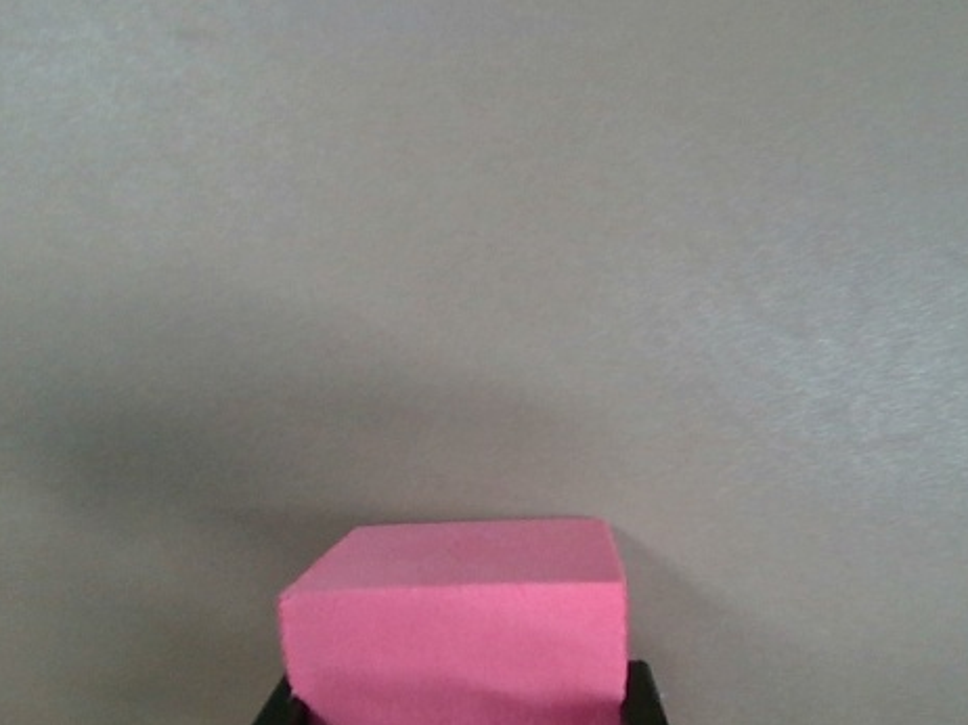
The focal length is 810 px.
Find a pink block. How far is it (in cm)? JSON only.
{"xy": [455, 650], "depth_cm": 13.8}
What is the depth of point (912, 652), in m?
0.19
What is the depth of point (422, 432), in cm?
19.3
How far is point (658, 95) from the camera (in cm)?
18.9
